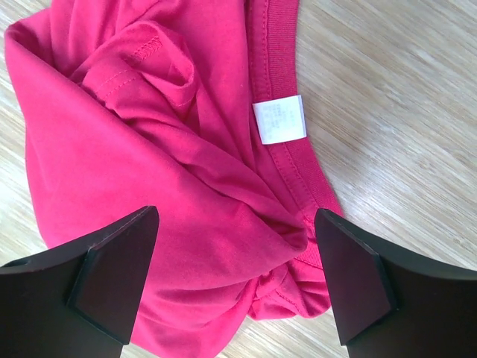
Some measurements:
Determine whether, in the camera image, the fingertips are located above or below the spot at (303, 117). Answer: below
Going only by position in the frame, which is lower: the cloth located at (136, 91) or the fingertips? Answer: the fingertips
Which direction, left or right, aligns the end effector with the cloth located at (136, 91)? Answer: left
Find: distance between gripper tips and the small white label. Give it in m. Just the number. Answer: 0.063
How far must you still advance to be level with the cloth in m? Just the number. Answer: 0.065
